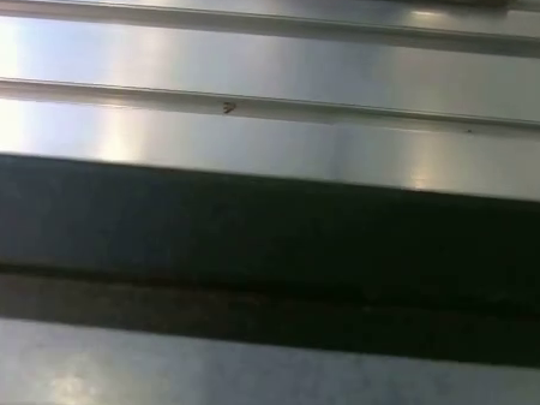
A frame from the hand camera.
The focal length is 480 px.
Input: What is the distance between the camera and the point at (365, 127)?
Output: 229 mm
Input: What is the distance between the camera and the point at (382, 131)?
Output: 229 mm
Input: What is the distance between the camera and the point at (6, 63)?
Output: 218 mm
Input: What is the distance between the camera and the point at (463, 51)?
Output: 239 mm
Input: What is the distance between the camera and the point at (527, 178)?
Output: 228 mm
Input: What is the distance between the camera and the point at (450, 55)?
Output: 236 mm
